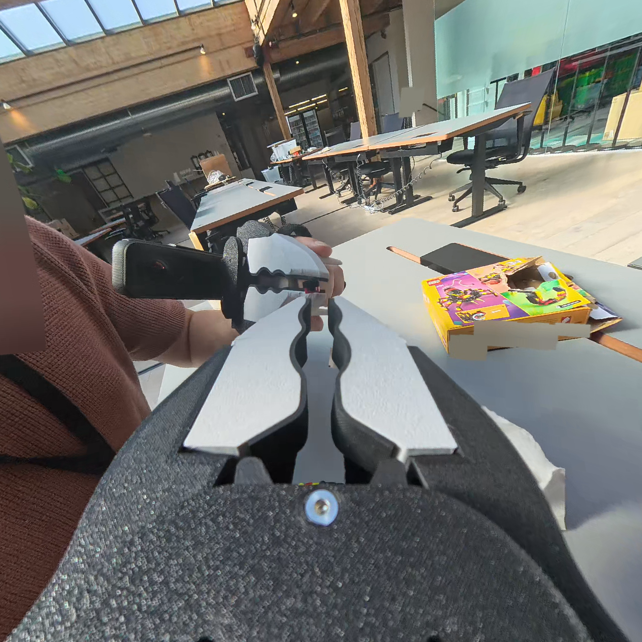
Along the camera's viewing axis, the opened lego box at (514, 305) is 1.1 feet out.
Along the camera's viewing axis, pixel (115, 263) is 0.7 feet out.
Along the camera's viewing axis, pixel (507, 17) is 10.4 feet out.
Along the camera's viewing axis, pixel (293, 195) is 5.7 feet out.
